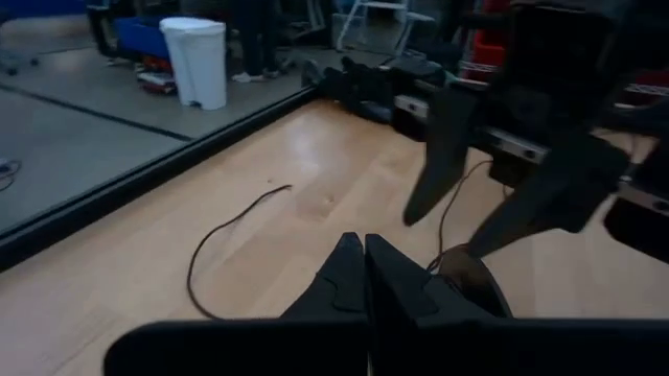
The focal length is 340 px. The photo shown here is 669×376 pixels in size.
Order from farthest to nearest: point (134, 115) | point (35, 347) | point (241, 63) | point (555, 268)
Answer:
point (241, 63) → point (134, 115) → point (555, 268) → point (35, 347)

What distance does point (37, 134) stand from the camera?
2.12m

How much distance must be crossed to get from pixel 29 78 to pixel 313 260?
159.69 inches

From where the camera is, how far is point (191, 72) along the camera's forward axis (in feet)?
8.20

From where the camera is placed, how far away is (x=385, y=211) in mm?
322

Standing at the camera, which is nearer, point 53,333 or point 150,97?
point 53,333

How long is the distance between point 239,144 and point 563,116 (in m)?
0.35

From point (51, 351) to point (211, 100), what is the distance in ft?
8.94

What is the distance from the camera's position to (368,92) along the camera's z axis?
53.3 centimetres

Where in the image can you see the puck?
[475, 279]

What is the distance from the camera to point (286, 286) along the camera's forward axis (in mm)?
238

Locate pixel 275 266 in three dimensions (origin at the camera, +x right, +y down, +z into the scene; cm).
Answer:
(-4.6, 5.7, 25.3)

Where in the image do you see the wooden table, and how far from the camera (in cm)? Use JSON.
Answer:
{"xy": [225, 235], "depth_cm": 28.0}

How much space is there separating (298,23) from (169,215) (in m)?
3.64

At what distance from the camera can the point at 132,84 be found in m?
3.06

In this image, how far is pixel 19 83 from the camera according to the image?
291.1 centimetres

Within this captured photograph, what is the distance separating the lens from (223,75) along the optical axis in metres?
2.64

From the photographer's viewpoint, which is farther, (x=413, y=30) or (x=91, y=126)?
(x=413, y=30)

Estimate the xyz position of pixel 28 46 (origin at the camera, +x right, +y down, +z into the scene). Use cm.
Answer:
(-345.2, -162.1, 376.1)
